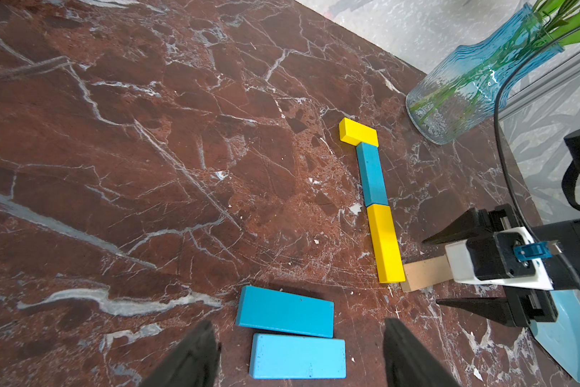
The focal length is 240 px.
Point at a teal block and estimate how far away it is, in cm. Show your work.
Location: (368, 152)
Opposite edges: (366, 143), (376, 203)
Size in the image = √((376 - 366)² + (203 - 143)²) = 61 px
True size ≈ 8.7 cm
Distance from the camera = focal length × true size / size in the image = 240 × 8.7 / 61 = 34.2 cm
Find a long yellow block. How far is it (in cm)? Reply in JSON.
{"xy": [385, 242], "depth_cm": 29.7}
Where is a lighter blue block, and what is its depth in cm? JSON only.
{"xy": [287, 356], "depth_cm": 20.1}
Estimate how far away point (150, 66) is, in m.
0.26
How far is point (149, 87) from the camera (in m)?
0.25
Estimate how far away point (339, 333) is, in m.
0.24
